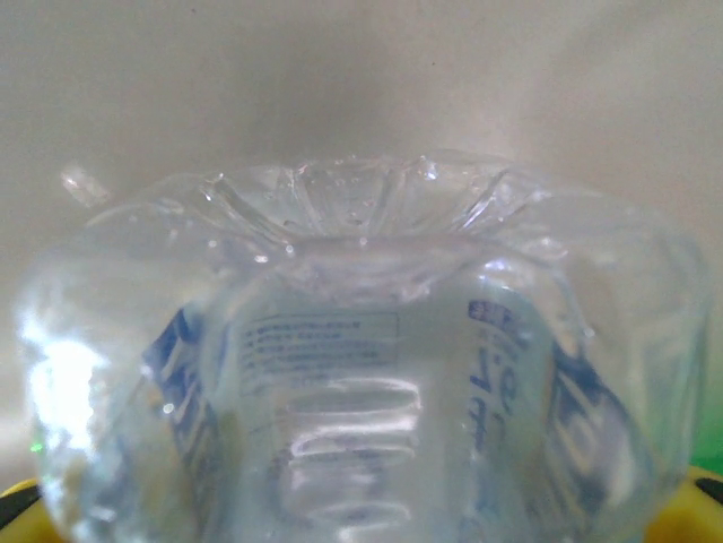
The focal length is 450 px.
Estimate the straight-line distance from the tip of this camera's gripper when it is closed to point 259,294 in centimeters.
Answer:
3.9

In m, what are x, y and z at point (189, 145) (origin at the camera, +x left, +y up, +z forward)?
(0.035, 0.026, 0.090)

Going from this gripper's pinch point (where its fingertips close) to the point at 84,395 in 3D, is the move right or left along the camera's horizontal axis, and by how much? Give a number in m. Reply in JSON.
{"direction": "left", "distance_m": 0.053}

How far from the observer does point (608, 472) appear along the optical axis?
71 mm

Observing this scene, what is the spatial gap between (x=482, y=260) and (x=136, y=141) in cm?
7.8

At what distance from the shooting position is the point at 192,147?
90 mm

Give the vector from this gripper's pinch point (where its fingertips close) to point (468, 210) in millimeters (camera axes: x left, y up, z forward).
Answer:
(-21, 48, 3)

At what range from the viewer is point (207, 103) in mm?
88

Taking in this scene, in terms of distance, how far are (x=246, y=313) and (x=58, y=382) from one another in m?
0.037

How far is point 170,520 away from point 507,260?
0.268 ft

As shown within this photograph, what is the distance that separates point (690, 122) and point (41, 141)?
14.3 cm

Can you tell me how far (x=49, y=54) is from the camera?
8.1cm

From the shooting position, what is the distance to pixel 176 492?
6.3 cm

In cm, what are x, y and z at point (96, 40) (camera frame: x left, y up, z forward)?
(4.9, 4.2, 8.1)

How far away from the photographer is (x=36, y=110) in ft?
0.275

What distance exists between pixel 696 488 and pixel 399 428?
1.96 inches

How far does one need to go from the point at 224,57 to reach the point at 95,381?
0.217ft

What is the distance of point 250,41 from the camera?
86 mm

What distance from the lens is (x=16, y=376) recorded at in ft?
0.247

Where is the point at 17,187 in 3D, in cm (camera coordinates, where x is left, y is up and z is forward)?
(6.9, 1.7, 8.9)

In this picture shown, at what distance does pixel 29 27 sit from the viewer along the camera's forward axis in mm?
79
